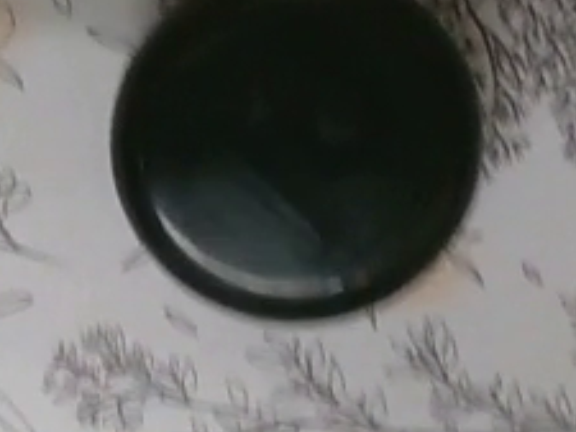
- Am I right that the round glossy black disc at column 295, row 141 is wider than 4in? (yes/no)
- No
